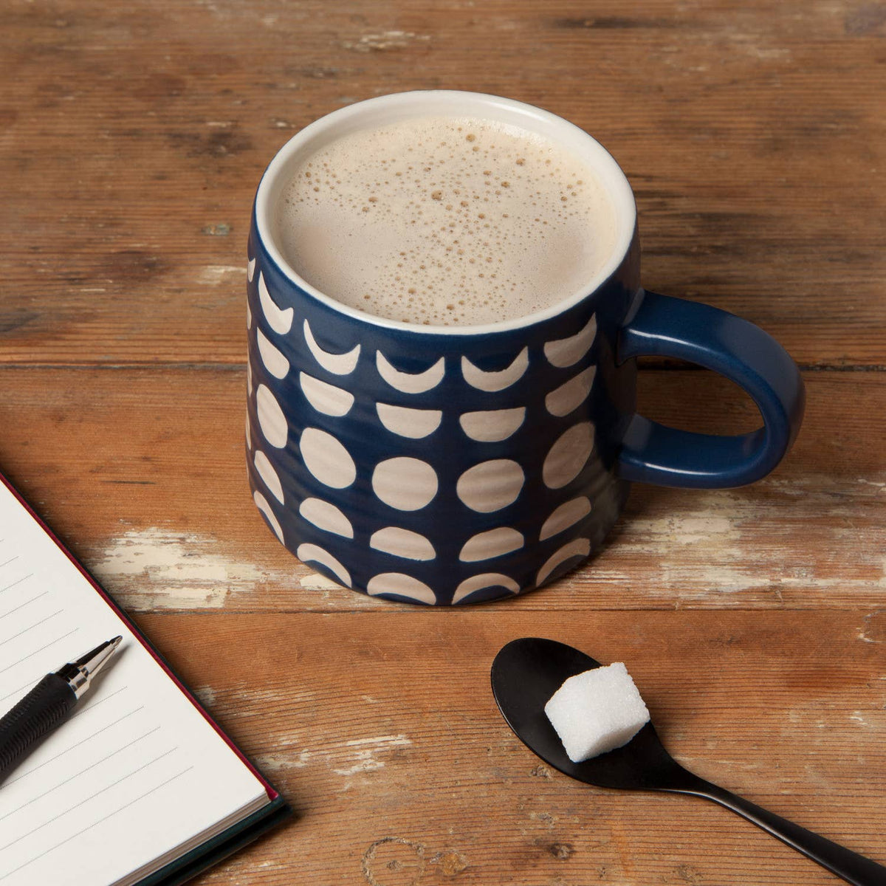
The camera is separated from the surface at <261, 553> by 16.5 inches.
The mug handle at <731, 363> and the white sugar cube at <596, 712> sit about 3.1 inches from each other.
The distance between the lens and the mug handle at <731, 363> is 14.3 inches.
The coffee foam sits 15.0 inches from the camera.
